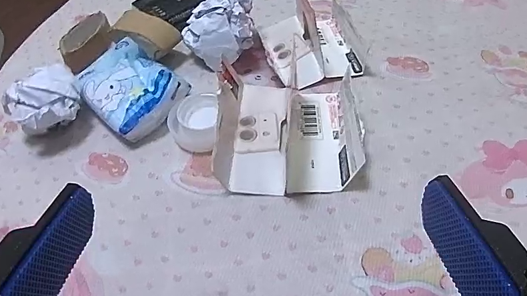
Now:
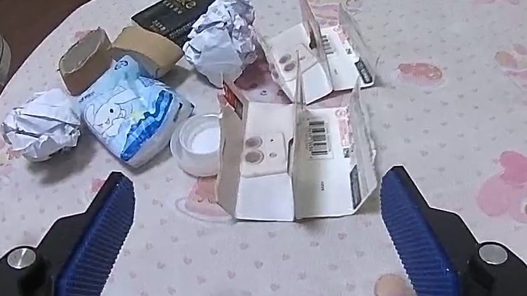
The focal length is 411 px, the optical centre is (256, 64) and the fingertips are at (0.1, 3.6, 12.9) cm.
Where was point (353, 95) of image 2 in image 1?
[343, 82]
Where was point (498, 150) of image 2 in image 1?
[480, 139]
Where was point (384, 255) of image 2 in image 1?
[372, 229]
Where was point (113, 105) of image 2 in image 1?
[113, 82]
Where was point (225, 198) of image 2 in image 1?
[220, 172]
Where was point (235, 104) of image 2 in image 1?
[232, 83]
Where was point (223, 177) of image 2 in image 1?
[218, 153]
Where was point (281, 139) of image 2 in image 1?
[274, 120]
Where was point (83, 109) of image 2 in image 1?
[82, 85]
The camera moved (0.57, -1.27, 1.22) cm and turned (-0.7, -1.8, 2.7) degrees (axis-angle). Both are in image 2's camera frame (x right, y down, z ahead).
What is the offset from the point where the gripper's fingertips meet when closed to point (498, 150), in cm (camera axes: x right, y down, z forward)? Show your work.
Same point in image 1: (480, 139)
Lens distortion: too large to triangulate
Depth ~ 19.3 cm
Right of the camera ~ 13.2 cm
Down from the camera ~ 4.7 cm
Offset = (right, down, depth) - fingertips = (13.2, 4.7, 19.3) - (0.1, 3.6, 12.9) = (13.1, 1.1, 6.4) cm
Would closing now pinch that exact spot? no
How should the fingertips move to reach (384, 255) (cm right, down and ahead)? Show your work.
Same point in image 1: (372, 229)
Lens distortion: too large to triangulate
Depth ~ 16.4 cm
Right of the camera ~ 5.7 cm
Down from the camera ~ 8.5 cm
Offset = (right, down, depth) - fingertips = (5.7, 8.5, 16.4) - (0.1, 3.6, 12.9) = (5.6, 4.9, 3.5) cm
Would closing now pinch that exact spot? no
